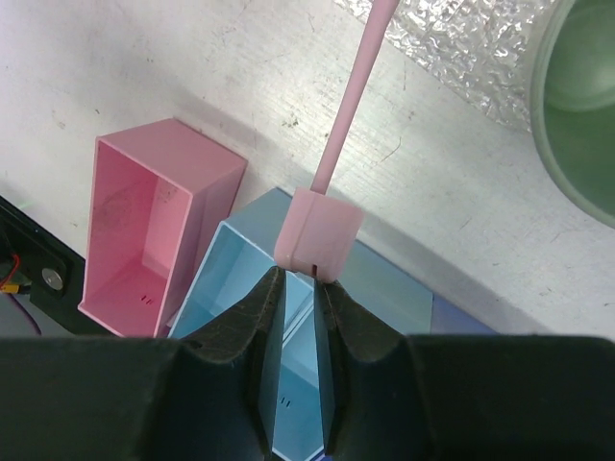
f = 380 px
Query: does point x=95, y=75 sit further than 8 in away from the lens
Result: Yes.
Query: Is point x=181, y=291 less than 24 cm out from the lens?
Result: No.
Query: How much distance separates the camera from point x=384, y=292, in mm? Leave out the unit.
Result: 250
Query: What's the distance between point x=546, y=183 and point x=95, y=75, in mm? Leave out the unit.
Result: 337
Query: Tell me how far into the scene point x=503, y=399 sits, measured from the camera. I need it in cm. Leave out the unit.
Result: 3.0
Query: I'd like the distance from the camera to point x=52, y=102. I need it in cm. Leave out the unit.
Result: 33.1
